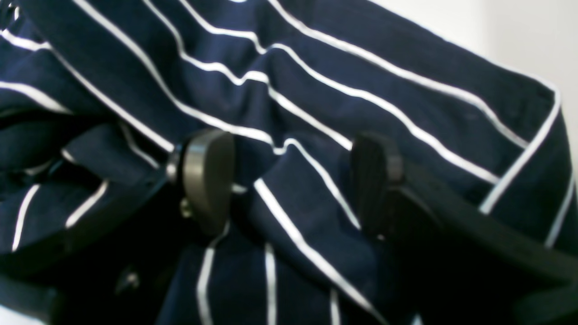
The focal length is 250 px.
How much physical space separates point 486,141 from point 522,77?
45mm

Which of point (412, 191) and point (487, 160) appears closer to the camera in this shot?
point (412, 191)

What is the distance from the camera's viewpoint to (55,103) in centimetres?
11.7

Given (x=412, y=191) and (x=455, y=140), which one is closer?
(x=412, y=191)

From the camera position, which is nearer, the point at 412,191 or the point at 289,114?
the point at 412,191

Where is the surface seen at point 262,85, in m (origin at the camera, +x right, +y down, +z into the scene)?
(-0.013, -0.036, 0.116)

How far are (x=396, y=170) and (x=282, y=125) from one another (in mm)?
57

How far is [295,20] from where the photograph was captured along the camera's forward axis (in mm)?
133

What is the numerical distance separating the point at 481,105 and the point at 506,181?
3.6 cm

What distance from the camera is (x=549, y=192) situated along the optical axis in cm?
9.8

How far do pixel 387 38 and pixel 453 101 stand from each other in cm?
4.9

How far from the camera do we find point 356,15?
139 millimetres

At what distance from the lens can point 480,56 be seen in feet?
0.406

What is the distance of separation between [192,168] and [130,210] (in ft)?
0.069

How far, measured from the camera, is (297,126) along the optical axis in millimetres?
113

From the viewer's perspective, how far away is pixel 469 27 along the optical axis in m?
0.128

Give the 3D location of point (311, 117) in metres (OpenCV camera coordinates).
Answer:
(0.010, -0.021, 0.112)

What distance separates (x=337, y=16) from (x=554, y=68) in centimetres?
11.0

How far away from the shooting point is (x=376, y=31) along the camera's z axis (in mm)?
134

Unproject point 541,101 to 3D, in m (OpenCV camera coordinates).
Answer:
(0.118, -0.029, 0.114)

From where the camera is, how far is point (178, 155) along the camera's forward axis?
0.082 metres
